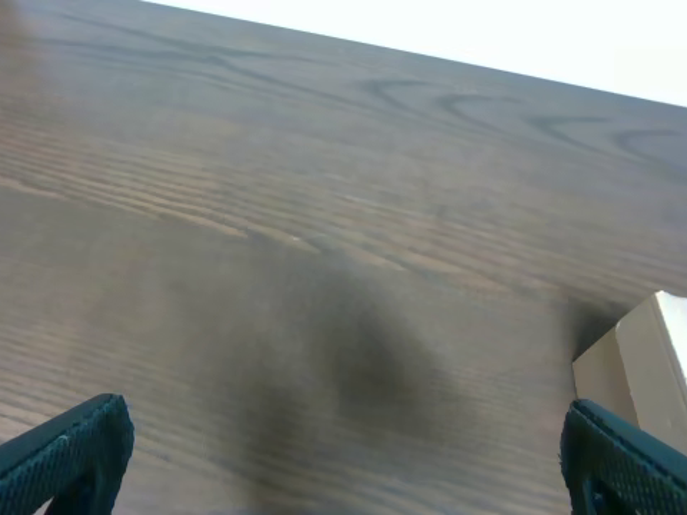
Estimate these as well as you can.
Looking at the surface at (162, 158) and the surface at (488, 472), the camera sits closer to the surface at (488, 472).
